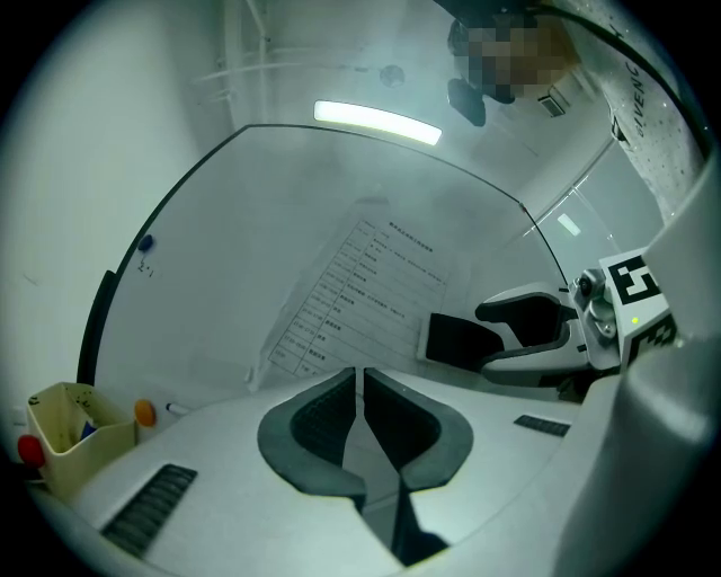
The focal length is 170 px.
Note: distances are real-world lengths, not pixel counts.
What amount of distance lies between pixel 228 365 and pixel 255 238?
0.157 m

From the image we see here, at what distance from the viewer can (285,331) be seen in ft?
0.525

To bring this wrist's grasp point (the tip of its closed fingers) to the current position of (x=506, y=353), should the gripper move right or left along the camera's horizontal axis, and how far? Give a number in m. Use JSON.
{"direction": "right", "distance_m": 0.120}

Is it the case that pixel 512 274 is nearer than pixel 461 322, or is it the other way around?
pixel 461 322

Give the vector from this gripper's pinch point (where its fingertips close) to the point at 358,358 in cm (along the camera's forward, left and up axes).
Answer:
(5.4, 1.0, -1.9)

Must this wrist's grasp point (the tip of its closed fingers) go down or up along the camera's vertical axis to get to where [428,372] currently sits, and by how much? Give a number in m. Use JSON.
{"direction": "down", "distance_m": 0.042}

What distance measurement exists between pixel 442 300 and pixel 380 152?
0.434m

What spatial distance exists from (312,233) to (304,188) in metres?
0.110

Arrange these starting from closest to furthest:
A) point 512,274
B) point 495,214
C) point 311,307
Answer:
point 311,307, point 512,274, point 495,214

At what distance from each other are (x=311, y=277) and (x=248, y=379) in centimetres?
12.5

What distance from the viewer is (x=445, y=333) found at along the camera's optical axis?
0.170 m

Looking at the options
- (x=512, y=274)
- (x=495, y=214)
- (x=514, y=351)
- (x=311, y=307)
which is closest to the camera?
(x=514, y=351)

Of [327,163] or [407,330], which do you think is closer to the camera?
[407,330]

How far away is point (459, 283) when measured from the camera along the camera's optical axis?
23.8 cm

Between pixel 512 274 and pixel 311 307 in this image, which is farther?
pixel 512 274

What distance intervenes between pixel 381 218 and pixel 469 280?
0.174m

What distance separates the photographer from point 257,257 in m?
0.188

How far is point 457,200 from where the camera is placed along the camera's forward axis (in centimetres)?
36.6

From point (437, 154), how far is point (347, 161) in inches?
17.23

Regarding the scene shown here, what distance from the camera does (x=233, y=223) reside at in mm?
202

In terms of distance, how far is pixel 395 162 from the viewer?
38.3cm

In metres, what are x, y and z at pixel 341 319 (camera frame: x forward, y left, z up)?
(0.178, 0.020, -0.034)

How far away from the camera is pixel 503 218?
1.346 feet

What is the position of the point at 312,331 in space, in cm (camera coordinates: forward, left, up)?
(16.6, 4.9, -4.5)

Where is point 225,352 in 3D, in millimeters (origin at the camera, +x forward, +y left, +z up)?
(138, 135, -64)

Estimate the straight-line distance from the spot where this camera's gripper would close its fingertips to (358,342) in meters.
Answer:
0.062

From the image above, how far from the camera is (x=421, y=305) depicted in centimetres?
20.6
